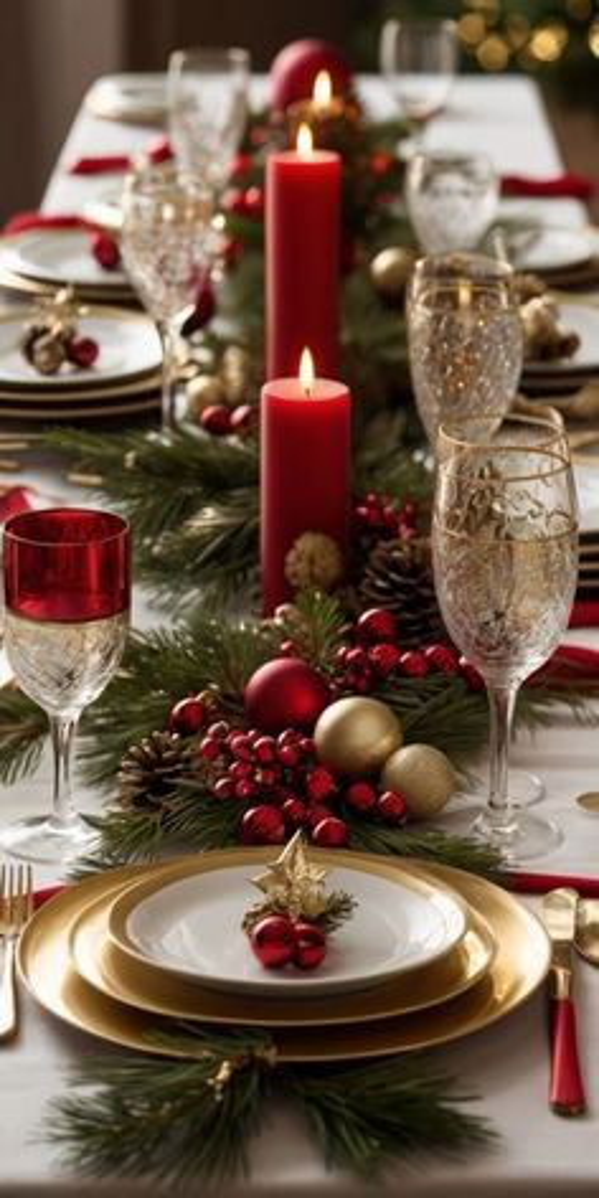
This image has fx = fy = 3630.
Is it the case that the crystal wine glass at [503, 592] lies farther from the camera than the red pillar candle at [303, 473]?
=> No
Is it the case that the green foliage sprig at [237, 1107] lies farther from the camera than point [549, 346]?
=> No
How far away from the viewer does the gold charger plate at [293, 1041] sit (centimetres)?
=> ~215.4 centimetres
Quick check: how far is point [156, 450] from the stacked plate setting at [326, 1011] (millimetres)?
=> ~1049 millimetres
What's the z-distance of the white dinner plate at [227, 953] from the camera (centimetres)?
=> ~222.0 centimetres
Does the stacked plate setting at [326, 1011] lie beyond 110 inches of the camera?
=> No
